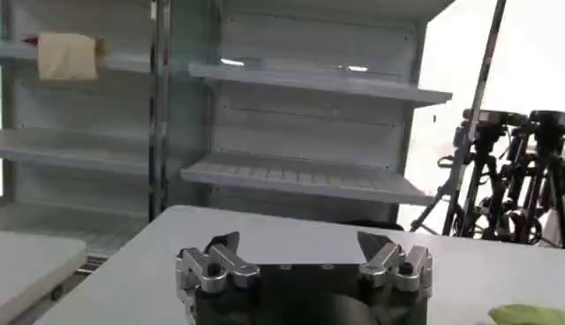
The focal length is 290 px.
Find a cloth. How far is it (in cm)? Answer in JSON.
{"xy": [67, 49], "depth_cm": 95.1}
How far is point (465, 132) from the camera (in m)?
0.909
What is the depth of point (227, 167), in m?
1.148
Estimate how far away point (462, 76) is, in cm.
152.0
